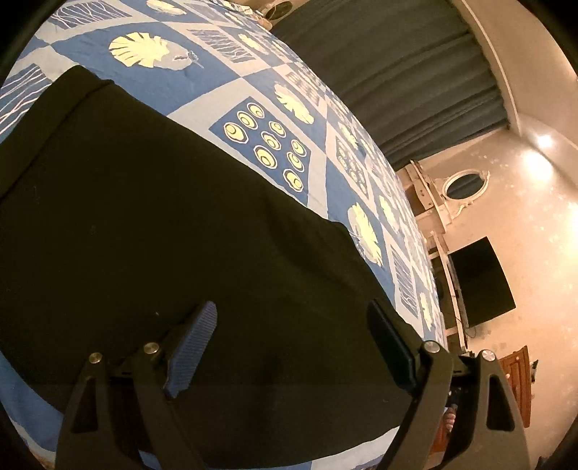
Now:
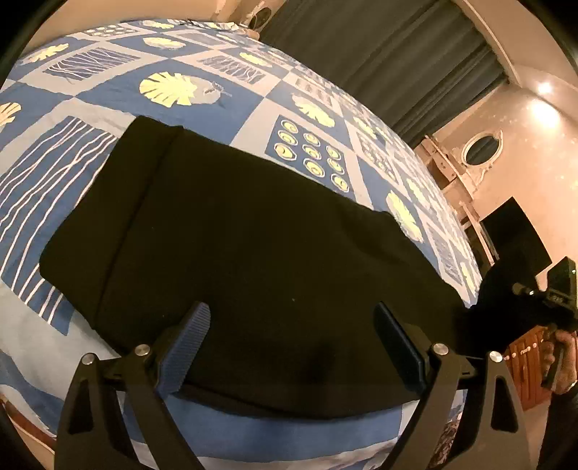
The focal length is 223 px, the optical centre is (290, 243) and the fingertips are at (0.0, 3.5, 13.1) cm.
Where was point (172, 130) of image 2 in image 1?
[98, 83]
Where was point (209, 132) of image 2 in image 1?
[155, 97]
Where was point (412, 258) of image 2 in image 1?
[360, 282]
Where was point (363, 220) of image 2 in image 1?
[305, 226]
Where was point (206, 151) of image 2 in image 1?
[127, 112]
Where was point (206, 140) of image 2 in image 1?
[133, 101]
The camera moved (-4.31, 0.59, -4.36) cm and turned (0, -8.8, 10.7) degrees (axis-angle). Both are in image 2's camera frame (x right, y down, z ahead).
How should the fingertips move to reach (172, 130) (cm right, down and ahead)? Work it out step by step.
Match in image 1: (98, 83)
Lens distortion: too large to triangulate
Depth by eye ≈ 13.7 cm
Right of the camera ≈ -9.0 cm
Down from the camera ≈ -8.7 cm
Offset = (right, down, depth) - fingertips = (-9.0, -8.7, 13.7) - (0.0, 3.5, 13.1) = (-9.0, -12.2, 0.6) cm
Between the fingers? no
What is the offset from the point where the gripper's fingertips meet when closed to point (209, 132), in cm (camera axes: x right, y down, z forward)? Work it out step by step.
Match in image 1: (155, 97)
Lens distortion: too large to triangulate
Depth by eye ≈ 22.3 cm
Right of the camera ≈ -9.3 cm
Down from the camera ≈ -12.9 cm
Offset = (right, down, depth) - fingertips = (-9.3, -12.9, 22.3) - (0.0, 3.5, 13.1) = (-9.3, -16.4, 9.2) cm
Between the fingers? no
